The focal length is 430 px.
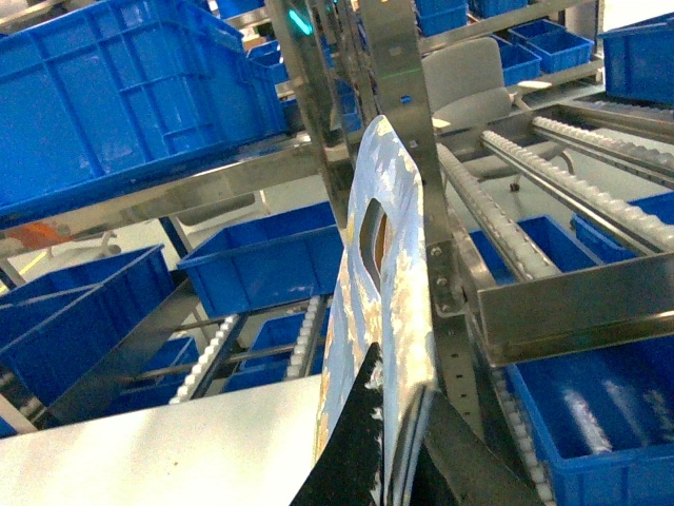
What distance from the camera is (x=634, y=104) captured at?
0.977 meters

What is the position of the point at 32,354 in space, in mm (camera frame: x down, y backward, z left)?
(181, -844, 628)

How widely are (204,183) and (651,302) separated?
0.505 m

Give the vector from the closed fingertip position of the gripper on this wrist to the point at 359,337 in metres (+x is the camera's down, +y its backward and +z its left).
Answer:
(0.000, -0.028, 0.005)

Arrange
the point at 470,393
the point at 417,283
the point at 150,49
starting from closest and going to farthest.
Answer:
the point at 417,283
the point at 150,49
the point at 470,393

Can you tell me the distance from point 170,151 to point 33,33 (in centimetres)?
17.0

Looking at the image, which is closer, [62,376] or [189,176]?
[189,176]

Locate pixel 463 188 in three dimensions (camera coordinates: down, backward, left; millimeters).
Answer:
(-153, -856, -235)

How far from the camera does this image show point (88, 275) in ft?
4.353

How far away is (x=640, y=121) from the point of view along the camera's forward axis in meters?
0.872

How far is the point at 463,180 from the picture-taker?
0.878 m

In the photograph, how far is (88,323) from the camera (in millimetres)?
996

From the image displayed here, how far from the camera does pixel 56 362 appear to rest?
0.894 meters

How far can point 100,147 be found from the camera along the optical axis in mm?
466

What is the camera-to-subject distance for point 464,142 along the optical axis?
1184 millimetres

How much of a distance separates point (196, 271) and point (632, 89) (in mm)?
1100

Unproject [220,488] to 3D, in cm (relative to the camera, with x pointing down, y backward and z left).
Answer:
(28.3, -53.3, 15.9)

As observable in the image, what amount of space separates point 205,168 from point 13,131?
8.20 inches

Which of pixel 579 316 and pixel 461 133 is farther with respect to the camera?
pixel 461 133

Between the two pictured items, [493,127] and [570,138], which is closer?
[570,138]

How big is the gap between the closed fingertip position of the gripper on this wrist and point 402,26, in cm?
40.6

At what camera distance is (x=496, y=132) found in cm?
118.2

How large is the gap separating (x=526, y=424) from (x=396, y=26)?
0.821m

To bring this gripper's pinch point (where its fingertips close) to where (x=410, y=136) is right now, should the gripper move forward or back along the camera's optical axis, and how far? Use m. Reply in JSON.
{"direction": "forward", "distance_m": 0.369}

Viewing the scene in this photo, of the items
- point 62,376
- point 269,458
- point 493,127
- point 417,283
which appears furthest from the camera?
point 493,127

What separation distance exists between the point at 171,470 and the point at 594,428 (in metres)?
0.874

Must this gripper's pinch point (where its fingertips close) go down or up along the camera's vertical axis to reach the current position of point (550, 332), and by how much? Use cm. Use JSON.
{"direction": "down", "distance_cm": 5.4}
